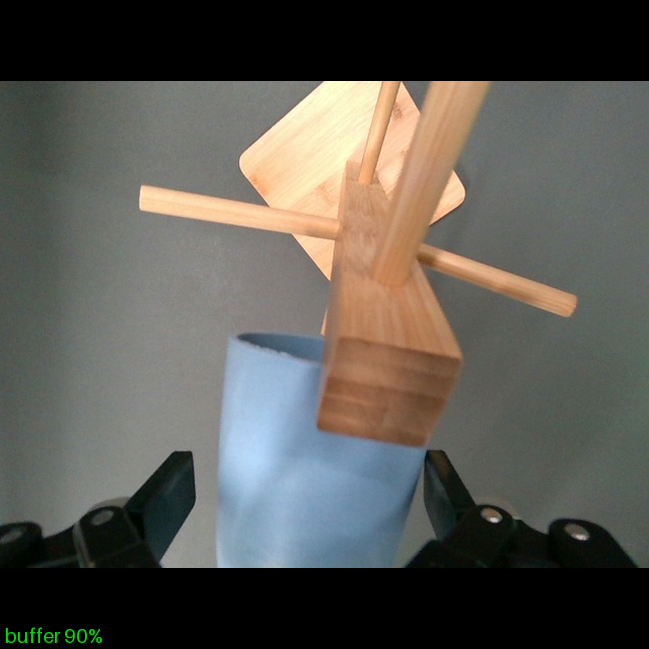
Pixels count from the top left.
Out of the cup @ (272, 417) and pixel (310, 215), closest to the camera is the cup @ (272, 417).
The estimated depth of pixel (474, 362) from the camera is 47.3 cm.
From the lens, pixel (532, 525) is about 60.4 cm away.
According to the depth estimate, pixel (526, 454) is 53.8 cm from the camera.
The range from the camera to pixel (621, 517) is 58.6 cm.
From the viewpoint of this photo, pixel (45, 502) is 64.3 cm away.
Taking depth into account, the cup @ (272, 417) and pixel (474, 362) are 40.8 cm apart.
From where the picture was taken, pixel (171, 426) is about 54.8 cm away.
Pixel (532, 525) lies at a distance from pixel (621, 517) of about 12.6 cm.
